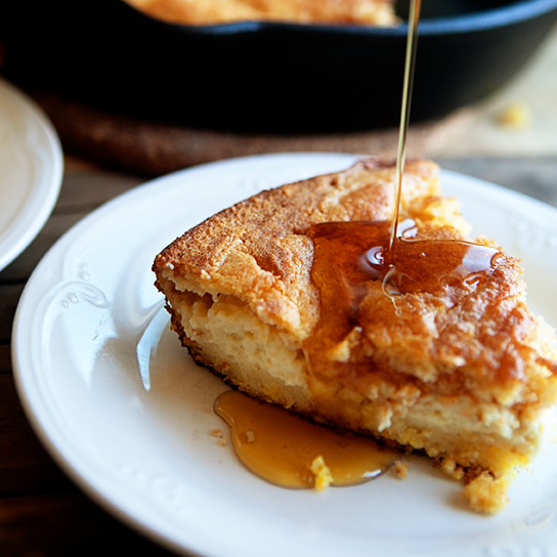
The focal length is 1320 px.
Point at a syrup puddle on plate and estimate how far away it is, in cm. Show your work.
Location: (299, 445)
Edges: (215, 411), (383, 472)
Apparent span = sqrt((383 - 215)**2 + (472 - 411)**2) = 179 px
Physical span ~ 4.6 cm
Depth = focal length * physical span / apparent span = 1320 * 4.6 / 179 = 33.9 cm
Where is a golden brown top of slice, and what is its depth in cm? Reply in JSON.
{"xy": [379, 324], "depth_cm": 33.7}
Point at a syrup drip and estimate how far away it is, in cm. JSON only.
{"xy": [413, 15], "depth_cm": 37.5}
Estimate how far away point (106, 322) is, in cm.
36.2
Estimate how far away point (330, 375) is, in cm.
33.6
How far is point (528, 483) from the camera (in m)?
0.332
